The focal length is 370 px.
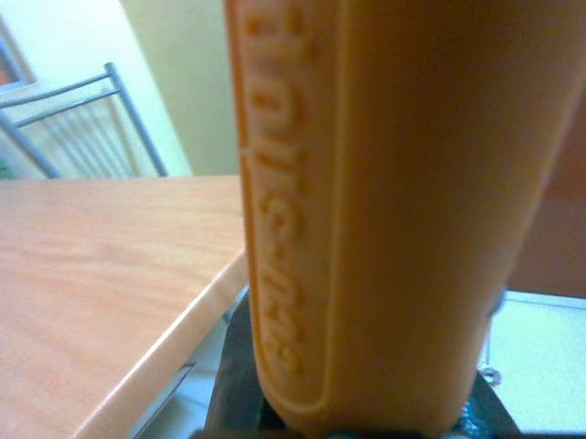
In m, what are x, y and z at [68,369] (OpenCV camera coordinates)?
(-0.121, 0.080, 0.193)

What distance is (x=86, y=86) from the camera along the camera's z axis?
918mm

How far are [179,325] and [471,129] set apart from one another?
0.635 ft

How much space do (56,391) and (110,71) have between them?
3.158ft

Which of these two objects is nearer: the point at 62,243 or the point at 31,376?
the point at 31,376

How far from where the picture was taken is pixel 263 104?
48 millimetres

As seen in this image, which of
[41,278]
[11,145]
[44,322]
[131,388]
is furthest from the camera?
[11,145]

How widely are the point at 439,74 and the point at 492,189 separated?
0.01 m

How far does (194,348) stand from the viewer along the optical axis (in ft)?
0.67

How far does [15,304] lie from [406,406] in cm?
30.6

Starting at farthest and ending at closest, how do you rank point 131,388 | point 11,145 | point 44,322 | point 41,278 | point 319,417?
1. point 11,145
2. point 41,278
3. point 44,322
4. point 131,388
5. point 319,417

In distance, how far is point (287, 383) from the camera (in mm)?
63

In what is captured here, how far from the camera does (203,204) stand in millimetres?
328

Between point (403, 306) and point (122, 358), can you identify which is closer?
point (403, 306)

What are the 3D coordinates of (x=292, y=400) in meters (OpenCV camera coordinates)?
(-0.001, 0.032, 0.064)

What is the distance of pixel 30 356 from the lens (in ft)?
0.69

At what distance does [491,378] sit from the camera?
0.83 m

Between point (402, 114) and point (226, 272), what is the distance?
206 mm

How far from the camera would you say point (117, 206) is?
0.38 m

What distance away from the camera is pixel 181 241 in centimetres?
27.9

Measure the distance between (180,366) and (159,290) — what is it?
0.06m

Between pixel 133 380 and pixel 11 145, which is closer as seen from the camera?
pixel 133 380

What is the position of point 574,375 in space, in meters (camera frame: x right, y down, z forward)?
(0.609, 0.342, 0.794)
